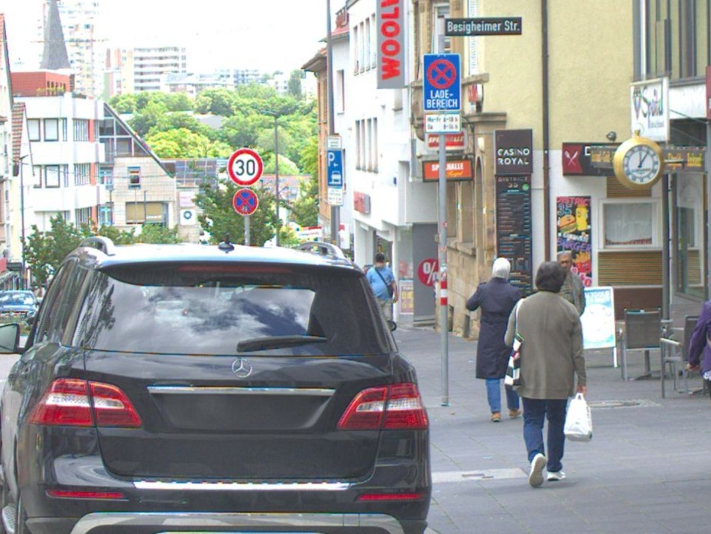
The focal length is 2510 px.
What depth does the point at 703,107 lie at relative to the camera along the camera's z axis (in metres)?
40.1

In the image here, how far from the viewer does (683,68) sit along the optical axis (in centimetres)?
4587

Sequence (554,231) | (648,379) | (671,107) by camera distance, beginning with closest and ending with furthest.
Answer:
(648,379), (671,107), (554,231)

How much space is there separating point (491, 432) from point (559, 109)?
73.0 feet

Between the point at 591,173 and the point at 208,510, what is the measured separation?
116 ft

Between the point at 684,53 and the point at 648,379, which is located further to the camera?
the point at 684,53

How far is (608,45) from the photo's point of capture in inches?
1802

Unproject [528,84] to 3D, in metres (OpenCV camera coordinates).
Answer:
(3.14, -3.27, 45.72)

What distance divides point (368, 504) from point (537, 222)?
3495cm

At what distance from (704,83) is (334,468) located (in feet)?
97.6

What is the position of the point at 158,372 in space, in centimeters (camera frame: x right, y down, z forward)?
(-85, 45, 1086)

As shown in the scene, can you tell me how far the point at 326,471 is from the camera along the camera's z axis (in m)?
10.9

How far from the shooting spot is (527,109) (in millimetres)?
45744

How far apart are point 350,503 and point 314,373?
586 millimetres

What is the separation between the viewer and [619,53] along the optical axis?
45.8 metres

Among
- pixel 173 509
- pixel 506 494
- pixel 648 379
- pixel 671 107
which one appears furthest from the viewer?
pixel 671 107

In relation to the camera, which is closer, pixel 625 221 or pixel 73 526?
pixel 73 526

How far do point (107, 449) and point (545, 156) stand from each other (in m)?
35.0

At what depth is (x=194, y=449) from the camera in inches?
427

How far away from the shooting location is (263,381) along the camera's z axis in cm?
1087

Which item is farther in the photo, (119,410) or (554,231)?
(554,231)

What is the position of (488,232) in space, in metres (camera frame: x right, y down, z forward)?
(2.63, -0.68, 49.85)

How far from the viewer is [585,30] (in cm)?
4573
